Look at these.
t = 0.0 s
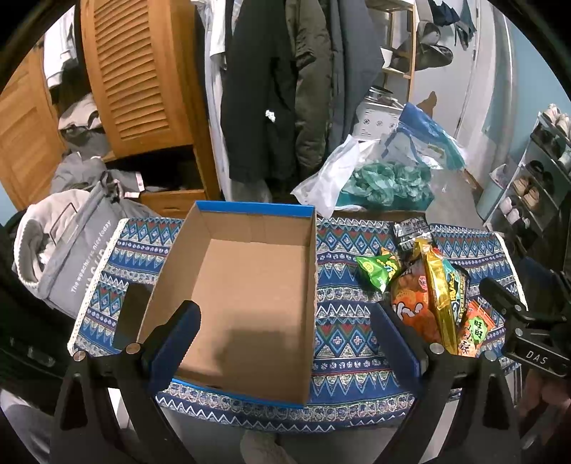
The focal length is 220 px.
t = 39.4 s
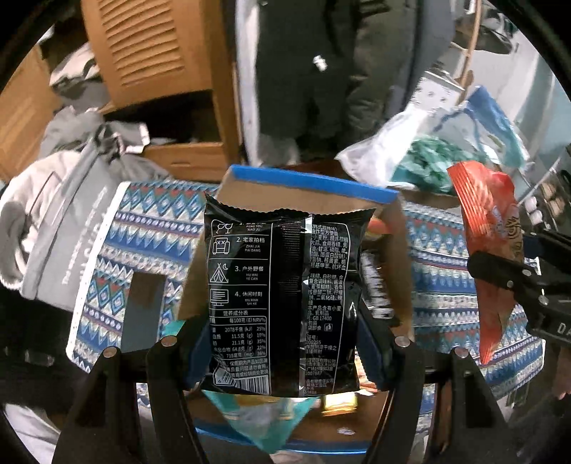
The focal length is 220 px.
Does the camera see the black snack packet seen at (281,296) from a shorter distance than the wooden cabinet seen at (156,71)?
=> yep
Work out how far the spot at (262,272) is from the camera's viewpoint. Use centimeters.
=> 9.5
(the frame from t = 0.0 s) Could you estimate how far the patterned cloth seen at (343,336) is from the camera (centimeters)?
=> 31.4
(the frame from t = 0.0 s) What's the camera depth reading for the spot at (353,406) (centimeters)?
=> 23.8
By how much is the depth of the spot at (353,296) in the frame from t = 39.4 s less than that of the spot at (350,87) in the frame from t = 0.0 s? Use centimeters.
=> 34.4
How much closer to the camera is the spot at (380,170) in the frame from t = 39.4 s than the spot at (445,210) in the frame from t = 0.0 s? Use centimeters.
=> 62.7
